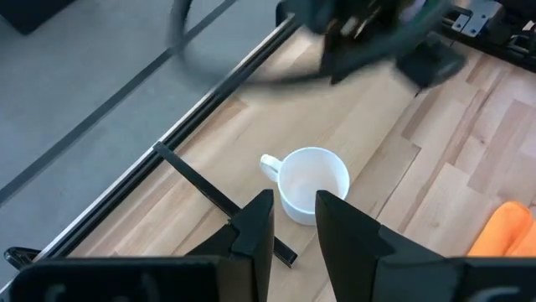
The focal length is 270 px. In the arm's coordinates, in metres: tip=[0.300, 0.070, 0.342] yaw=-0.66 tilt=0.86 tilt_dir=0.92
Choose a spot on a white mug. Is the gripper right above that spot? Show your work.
White mug: pixel (306, 177)
Going straight down, the gripper lands at: (282, 277)
Offset right in the picture ≈ 0.033 m
Offset up in the picture ≈ 0.112 m
Picture right, in the arm's axes = (cos(yaw), sin(yaw)) = (cos(-0.66), sin(-0.66)) = (0.790, -0.613)
Picture up, in the arm's axes = (-sin(yaw), cos(yaw)) = (0.613, 0.790)
Move = offset right × picture right + offset up × picture up = 0.033 × (0.790, -0.613) + 0.112 × (0.613, 0.790) = (0.095, 0.068) m
Goal = tip + move = (0.300, 0.070) + (0.095, 0.068) = (0.395, 0.138) m
Distance to move = √(0.095² + 0.068²) = 0.117 m
Lined up (within 0.02 m)? 0.117 ≥ 0.02, so no
